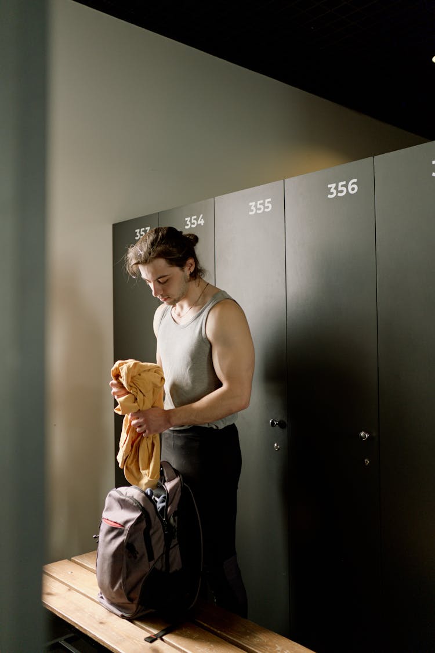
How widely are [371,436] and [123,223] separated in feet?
5.76

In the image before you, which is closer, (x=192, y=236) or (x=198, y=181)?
(x=192, y=236)

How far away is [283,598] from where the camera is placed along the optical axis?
2227 millimetres

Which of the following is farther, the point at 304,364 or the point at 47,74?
the point at 304,364

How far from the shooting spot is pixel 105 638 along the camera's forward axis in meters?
1.65

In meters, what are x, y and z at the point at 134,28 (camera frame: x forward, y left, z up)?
(3.11, 0.46, 1.65)

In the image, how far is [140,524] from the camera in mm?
1733

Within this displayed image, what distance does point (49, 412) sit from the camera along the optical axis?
288 millimetres

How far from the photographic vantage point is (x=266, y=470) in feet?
7.49

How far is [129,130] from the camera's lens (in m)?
3.12

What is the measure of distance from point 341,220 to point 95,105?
1655 millimetres

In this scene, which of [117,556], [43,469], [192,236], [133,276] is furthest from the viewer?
[133,276]

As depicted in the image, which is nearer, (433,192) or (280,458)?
(433,192)

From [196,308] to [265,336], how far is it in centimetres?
39

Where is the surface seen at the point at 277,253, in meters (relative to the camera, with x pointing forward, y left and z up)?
(2.23, -0.24, 0.29)

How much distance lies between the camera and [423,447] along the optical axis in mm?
1794

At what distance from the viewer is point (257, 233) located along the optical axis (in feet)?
7.54

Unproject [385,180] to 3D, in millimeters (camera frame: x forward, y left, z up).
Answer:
(1860, -560, 483)

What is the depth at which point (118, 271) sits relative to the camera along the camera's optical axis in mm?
3023

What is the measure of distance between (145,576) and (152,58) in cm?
274

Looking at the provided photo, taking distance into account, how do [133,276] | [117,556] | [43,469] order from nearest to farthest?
[43,469], [117,556], [133,276]

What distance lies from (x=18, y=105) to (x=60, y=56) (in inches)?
115

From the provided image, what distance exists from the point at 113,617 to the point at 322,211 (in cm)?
155
